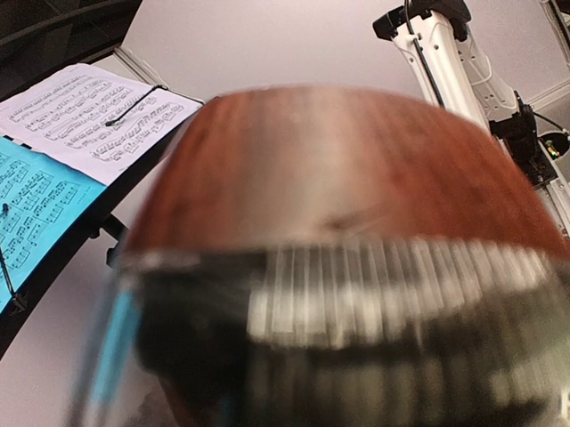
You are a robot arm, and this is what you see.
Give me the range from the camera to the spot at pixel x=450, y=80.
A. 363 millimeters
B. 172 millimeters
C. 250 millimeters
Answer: C.
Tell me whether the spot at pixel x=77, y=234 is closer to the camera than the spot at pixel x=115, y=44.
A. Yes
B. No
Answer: A.
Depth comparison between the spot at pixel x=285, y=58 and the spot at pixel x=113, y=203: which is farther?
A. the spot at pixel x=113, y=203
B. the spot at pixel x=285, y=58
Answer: B.
